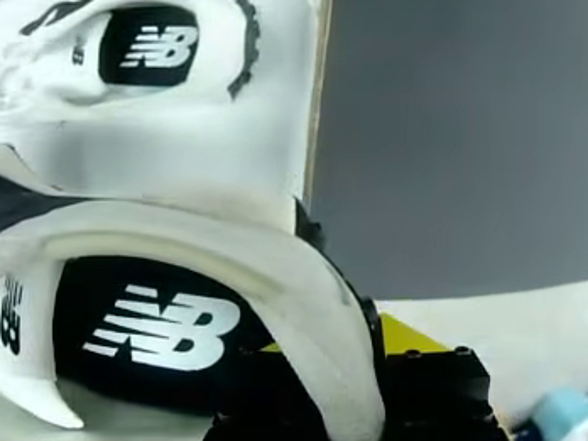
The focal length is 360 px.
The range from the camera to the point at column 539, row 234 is 382 mm.
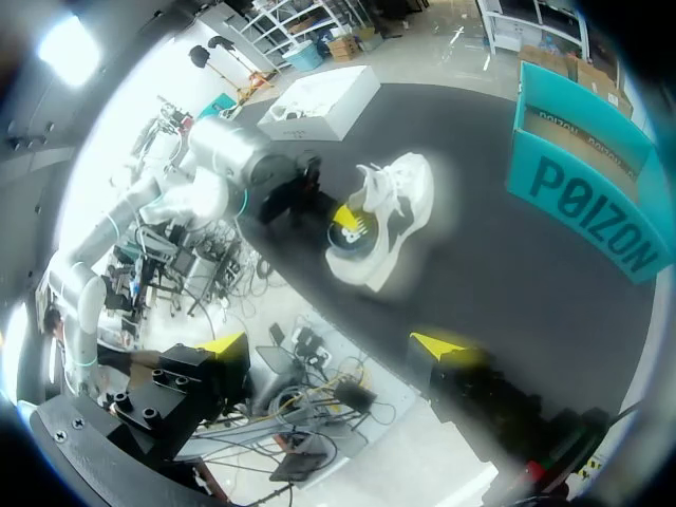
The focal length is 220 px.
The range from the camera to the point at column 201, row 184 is 361 mm.
